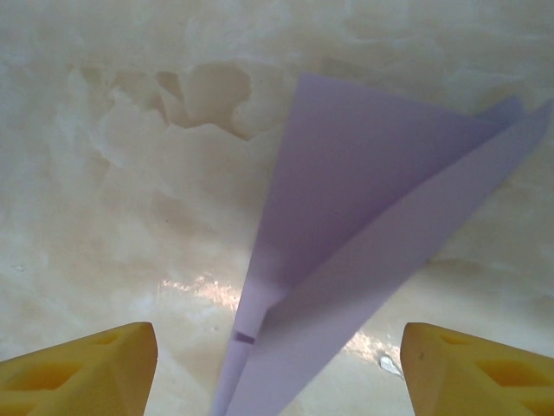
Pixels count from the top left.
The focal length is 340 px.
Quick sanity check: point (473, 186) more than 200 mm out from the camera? no
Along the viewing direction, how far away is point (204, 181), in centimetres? 14.0 cm.
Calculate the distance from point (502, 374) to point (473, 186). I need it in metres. That's roughly 0.064 m.
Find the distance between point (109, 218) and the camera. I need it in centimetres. I'd say 15.3 cm.
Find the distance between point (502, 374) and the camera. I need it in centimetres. Estimated at 7.2 cm.
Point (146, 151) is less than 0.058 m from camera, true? no
